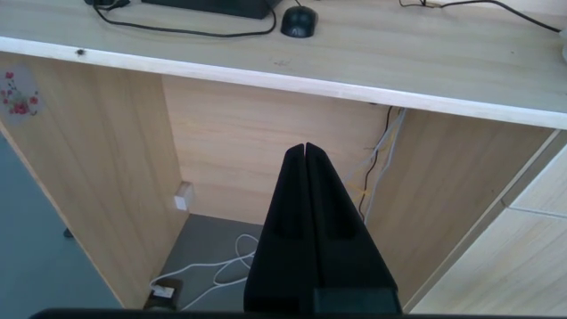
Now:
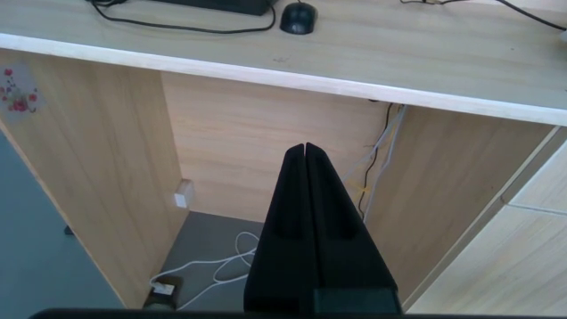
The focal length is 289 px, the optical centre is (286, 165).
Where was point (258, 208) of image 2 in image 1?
[258, 210]
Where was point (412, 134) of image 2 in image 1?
[412, 136]
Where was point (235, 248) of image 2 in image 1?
[235, 250]
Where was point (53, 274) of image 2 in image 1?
[53, 277]
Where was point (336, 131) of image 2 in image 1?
[336, 133]
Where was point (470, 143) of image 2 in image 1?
[470, 146]
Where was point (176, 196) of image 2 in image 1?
[176, 199]
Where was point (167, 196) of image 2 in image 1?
[167, 198]
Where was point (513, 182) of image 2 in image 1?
[514, 185]
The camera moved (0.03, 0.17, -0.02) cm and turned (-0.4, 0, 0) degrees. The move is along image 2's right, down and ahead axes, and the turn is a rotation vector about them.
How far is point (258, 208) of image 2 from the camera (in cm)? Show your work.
Same point in image 1: (258, 210)
Lens distortion: small
Without the rotation = (258, 210) rotated by (0.4, 0, 0) degrees = (258, 208)
Disparity in x = 258 - 258 = 0 px, too small to triangulate
Estimated depth ~ 130.4 cm
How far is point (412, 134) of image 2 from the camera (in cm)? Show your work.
Same point in image 1: (412, 136)
Lens distortion: small
Without the rotation = (412, 136) rotated by (0.4, 0, 0) degrees = (412, 134)
Disparity in x = 412 - 412 = 0 px, too small to triangulate
Estimated depth ~ 82.9 cm
